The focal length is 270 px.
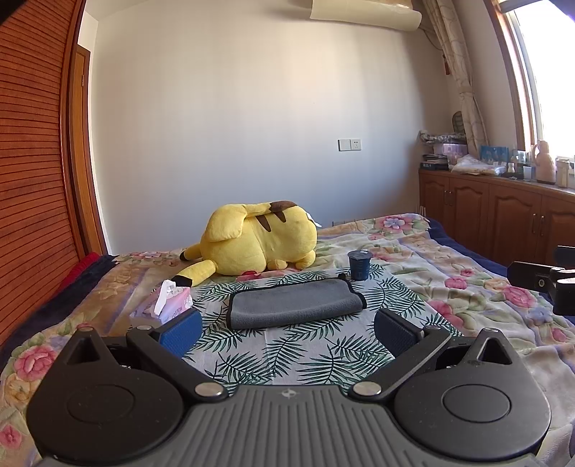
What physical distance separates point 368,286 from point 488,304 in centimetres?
32.6

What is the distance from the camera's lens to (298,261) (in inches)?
35.12

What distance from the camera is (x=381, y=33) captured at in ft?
5.016

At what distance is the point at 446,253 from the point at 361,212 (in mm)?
1143

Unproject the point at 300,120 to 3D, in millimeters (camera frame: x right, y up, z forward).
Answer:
(66, 899, 1712)

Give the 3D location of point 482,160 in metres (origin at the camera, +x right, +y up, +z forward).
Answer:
(1.290, 0.596, 1.391)

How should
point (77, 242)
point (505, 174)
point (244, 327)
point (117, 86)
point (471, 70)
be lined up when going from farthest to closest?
point (117, 86)
point (471, 70)
point (505, 174)
point (77, 242)
point (244, 327)

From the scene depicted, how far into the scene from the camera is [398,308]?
55.1 cm

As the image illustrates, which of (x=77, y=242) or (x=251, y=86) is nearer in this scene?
(x=77, y=242)

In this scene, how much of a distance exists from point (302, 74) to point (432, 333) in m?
1.983

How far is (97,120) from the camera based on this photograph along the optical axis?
1476mm

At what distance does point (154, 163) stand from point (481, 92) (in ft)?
8.043

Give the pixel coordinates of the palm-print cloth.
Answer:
(288, 356)

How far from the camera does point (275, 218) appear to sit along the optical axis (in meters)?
0.867

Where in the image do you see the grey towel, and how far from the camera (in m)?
(293, 304), 0.588 m

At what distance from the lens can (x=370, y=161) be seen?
6.067 ft

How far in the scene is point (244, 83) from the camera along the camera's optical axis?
158.5cm

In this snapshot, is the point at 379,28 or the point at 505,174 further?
the point at 379,28

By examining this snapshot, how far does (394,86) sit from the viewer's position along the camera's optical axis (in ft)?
5.532
